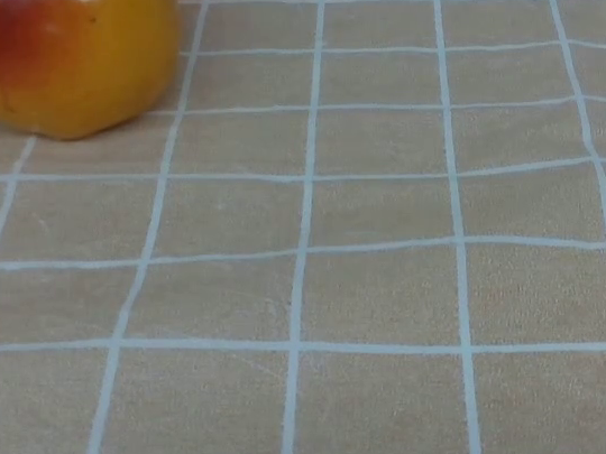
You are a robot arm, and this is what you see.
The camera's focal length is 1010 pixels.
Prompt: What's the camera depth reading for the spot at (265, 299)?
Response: 303 mm or so.

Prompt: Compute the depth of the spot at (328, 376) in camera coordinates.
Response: Somewhere near 280 mm.

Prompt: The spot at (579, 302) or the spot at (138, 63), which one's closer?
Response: I'd say the spot at (579, 302).

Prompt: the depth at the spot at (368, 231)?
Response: Depth: 323 mm.

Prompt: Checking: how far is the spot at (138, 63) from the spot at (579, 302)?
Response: I'd say 165 mm.

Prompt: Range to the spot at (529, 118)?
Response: Estimated at 364 mm.

